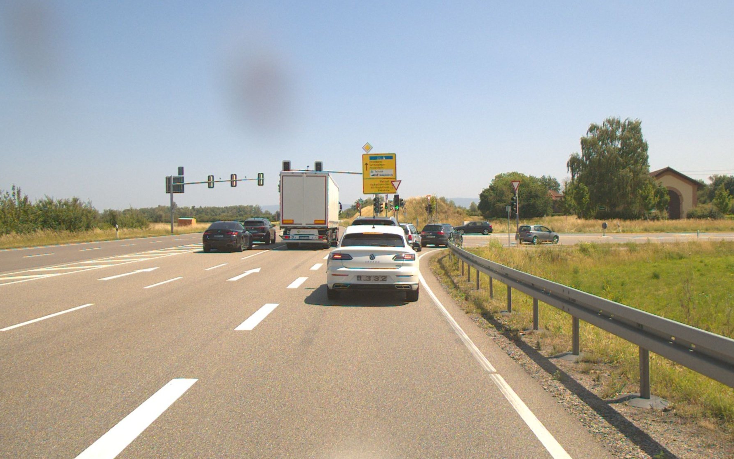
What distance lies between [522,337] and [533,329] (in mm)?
751

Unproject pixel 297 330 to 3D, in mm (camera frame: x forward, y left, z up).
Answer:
(9352, 973, -1354)

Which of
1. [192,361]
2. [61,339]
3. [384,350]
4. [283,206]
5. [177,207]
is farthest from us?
[177,207]

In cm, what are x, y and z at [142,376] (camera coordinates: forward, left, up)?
(663, 222, -138)

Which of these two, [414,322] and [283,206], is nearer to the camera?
[414,322]

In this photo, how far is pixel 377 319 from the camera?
1057cm

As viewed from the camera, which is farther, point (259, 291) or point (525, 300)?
point (259, 291)

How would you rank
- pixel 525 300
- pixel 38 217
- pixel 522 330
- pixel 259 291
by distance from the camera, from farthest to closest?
pixel 38 217
pixel 259 291
pixel 525 300
pixel 522 330

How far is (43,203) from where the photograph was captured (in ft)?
163

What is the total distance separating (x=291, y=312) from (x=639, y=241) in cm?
5020

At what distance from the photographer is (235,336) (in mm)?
9049

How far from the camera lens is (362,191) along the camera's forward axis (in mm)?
51757

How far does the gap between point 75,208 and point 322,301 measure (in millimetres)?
43752

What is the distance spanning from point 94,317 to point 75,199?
145 feet

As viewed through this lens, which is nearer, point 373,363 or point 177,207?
point 373,363

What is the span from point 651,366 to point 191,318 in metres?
7.10

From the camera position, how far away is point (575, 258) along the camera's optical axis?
43.1 metres

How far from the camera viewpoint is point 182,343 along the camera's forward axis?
27.5 feet

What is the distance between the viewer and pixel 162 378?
21.5 ft

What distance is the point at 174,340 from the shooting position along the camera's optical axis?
28.4ft

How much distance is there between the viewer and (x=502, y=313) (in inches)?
452

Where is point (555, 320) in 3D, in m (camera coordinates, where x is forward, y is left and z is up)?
(10.03, -2.85, -1.31)

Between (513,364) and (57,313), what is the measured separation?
7.77 meters
